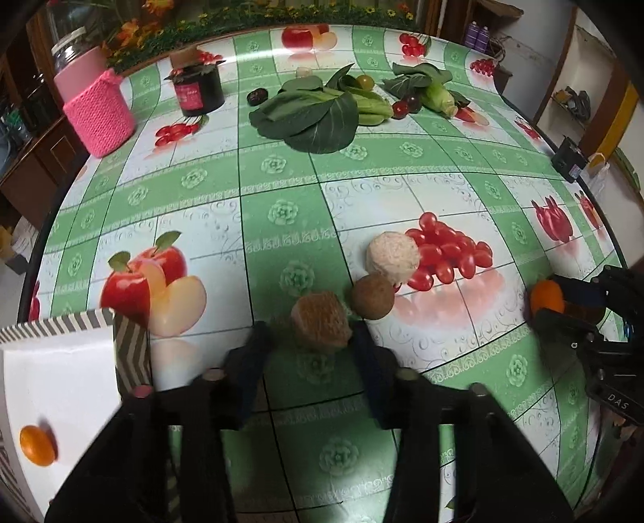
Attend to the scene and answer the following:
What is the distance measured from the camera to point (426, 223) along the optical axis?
6.32 inches

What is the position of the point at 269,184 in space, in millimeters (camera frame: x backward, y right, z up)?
(-177, -30, 59)

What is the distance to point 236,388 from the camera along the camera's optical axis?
0.075 meters

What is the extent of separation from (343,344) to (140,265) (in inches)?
5.68

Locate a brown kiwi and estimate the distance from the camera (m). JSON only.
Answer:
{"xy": [372, 297], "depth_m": 0.118}

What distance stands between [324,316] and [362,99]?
206mm

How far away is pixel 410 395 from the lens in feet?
0.220

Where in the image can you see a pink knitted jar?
[96, 108]

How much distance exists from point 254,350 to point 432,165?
0.669ft

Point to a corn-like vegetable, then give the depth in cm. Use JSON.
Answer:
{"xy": [440, 98], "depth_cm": 22.4}

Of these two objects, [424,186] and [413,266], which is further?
[424,186]

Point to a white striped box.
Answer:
[60, 381]

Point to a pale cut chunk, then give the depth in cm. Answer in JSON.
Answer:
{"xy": [392, 256], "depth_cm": 12.7}

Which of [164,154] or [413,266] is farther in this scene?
[164,154]

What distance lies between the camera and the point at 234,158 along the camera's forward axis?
192 millimetres

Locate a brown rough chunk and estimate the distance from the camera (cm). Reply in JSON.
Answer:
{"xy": [320, 328], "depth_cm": 11.1}

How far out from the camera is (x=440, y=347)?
0.122m

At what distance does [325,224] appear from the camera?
0.159 m

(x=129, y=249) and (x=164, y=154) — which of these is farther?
(x=164, y=154)

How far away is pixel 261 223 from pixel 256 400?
0.356 feet

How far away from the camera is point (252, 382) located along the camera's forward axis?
0.086 metres

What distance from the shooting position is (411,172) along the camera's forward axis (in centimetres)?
18.5

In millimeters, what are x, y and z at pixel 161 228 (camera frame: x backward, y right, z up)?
(-160, -111, 26)
